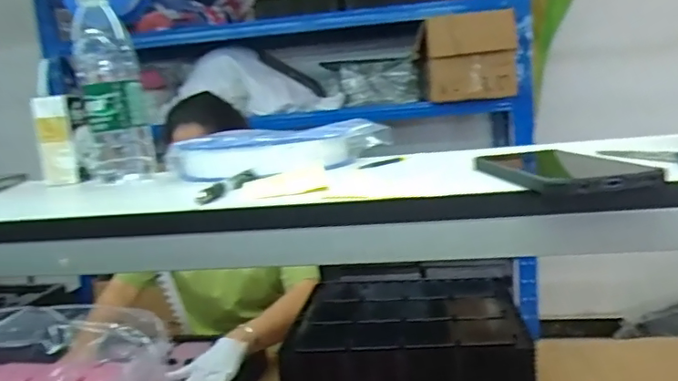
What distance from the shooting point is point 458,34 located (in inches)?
71.37

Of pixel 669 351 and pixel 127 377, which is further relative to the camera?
pixel 669 351

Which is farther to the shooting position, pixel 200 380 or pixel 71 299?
pixel 71 299

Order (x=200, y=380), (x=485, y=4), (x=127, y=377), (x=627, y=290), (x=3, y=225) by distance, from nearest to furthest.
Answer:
(x=3, y=225)
(x=127, y=377)
(x=200, y=380)
(x=485, y=4)
(x=627, y=290)

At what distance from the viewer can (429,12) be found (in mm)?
1933

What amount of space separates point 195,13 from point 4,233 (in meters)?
1.816

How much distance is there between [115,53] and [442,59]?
4.629ft

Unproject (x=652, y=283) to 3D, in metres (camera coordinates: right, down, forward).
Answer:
(1.326, 0.396, 2.318)

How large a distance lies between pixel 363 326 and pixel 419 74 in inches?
58.51

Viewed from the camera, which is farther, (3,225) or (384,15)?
(384,15)

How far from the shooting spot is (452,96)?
6.327 ft

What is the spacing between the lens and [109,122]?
0.633 metres

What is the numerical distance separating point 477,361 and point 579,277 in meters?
2.096

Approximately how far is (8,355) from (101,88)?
18.27 inches

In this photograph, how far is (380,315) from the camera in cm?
94.6

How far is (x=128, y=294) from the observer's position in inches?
49.43

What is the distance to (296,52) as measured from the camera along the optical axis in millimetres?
2308

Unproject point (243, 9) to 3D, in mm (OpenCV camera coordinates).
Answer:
(-411, -780, 2362)

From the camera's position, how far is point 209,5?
220.0cm

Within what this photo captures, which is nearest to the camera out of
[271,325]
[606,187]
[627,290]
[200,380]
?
[606,187]

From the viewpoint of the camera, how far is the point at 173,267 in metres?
0.442

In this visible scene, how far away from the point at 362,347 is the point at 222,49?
160.0 centimetres

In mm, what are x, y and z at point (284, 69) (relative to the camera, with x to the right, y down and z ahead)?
(-238, -530, 2402)
